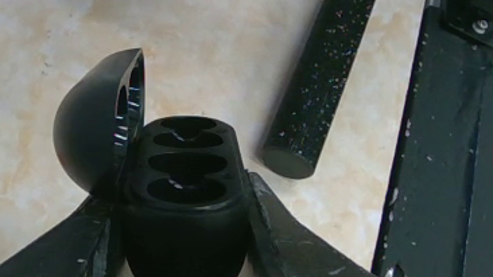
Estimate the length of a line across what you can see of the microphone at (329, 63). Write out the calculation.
True size ≈ 3.8 cm
Opposite edges: (302, 52), (349, 71)
Size in the image = √((349 − 302)² + (71 − 52)²) = 51 px
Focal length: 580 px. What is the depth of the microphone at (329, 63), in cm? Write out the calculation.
Depth = focal length × true size / size in the image = 580 × 3.8 / 51 = 43.2 cm
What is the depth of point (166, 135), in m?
0.130
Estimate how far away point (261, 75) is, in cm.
45.5
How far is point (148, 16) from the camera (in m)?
0.450
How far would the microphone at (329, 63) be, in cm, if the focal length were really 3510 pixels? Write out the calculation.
Depth = focal length × true size / size in the image = 3510 × 3.8 / 51 = 261.5 cm
